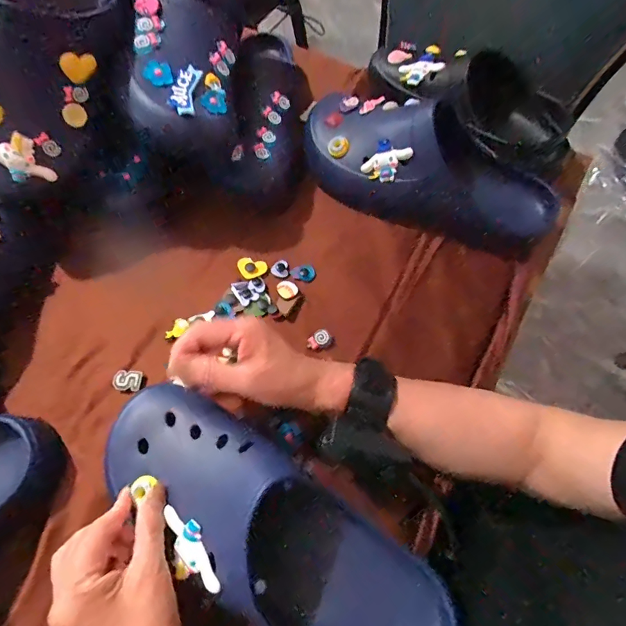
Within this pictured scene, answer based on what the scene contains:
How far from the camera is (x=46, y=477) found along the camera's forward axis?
0.37 metres

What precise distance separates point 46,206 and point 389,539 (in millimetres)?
467

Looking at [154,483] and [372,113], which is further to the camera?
[372,113]

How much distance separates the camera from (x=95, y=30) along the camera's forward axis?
0.40 metres

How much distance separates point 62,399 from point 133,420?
10.2cm

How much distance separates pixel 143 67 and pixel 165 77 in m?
0.02

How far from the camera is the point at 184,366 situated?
0.31 metres

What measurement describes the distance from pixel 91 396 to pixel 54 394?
0.110ft

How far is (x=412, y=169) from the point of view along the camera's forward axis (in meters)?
0.44

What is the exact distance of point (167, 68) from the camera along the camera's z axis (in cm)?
39.1

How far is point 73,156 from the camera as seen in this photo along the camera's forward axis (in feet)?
1.44

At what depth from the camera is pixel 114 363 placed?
16.76 inches

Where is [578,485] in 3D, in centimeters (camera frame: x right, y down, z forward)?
(19.4, 12.6, 30.7)

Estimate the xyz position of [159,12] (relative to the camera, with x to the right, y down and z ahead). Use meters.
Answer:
(-0.147, -0.288, 0.402)

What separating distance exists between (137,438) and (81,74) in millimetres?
325

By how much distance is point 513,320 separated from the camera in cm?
43.7

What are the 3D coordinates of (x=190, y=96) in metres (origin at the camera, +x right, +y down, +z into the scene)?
(-0.112, -0.198, 0.385)

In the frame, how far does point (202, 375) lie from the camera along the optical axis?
310 mm

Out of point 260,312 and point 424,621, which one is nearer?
point 424,621

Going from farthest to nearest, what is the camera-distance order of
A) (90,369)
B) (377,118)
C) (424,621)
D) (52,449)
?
(377,118), (90,369), (52,449), (424,621)

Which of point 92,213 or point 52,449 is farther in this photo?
point 92,213

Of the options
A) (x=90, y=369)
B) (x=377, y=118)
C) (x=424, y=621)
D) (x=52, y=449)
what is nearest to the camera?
(x=424, y=621)

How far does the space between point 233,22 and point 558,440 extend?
44.57 inches
